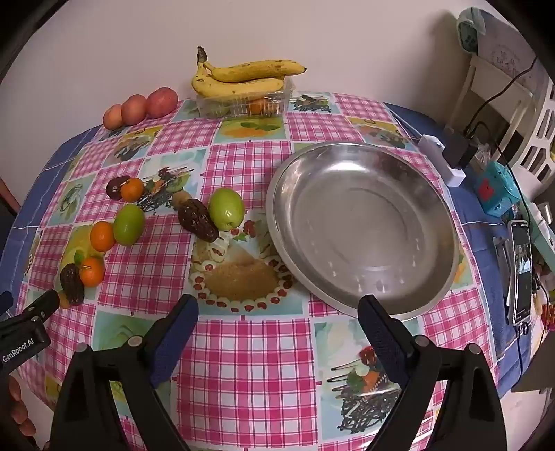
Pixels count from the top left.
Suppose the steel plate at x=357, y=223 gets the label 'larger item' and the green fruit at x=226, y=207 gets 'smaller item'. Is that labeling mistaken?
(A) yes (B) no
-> B
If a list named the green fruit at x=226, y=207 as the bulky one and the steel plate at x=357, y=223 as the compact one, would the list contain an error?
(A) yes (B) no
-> A
